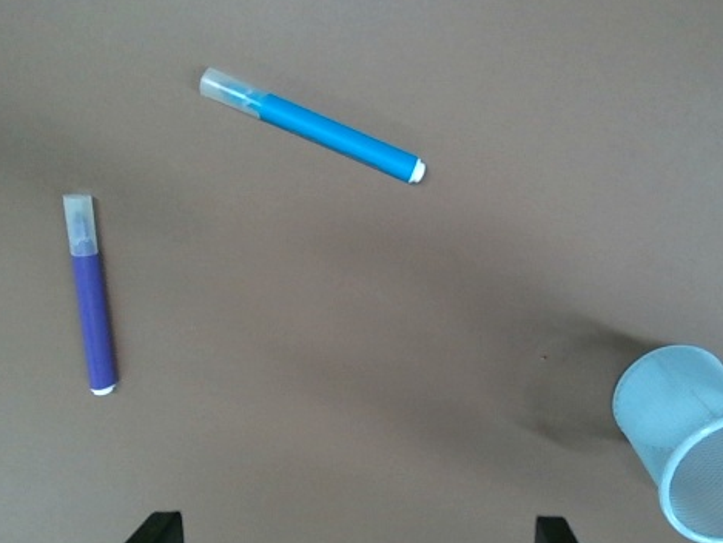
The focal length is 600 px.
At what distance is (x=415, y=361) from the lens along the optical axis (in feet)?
1.31

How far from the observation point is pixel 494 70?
13.54 inches

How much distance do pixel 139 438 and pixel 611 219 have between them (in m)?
0.35

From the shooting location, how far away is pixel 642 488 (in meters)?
0.42

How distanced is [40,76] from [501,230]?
283mm

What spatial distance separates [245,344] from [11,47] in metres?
0.22

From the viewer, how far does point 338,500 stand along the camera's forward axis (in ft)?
1.44

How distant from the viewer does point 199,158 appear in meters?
0.37

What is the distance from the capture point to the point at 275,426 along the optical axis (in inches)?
16.57

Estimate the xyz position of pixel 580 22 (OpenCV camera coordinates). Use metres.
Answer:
(0.123, -0.139, 0.333)

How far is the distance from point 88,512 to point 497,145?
1.300 feet

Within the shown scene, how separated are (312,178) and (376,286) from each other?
0.08 m

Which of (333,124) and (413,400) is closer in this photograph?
(333,124)

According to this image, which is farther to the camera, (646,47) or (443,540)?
(443,540)

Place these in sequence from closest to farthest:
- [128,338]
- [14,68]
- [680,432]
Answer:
[680,432]
[14,68]
[128,338]

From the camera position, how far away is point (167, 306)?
398 millimetres

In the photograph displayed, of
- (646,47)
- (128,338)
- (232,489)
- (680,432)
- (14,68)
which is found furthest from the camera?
(232,489)

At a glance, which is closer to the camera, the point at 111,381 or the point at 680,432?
the point at 680,432

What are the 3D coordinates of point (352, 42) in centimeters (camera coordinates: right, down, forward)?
(-0.4, -12.8, 34.4)

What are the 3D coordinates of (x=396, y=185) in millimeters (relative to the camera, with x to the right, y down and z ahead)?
(22, -51, 367)

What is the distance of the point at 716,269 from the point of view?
0.37 meters

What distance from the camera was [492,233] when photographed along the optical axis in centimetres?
37.2

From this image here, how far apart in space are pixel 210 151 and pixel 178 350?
0.442 feet
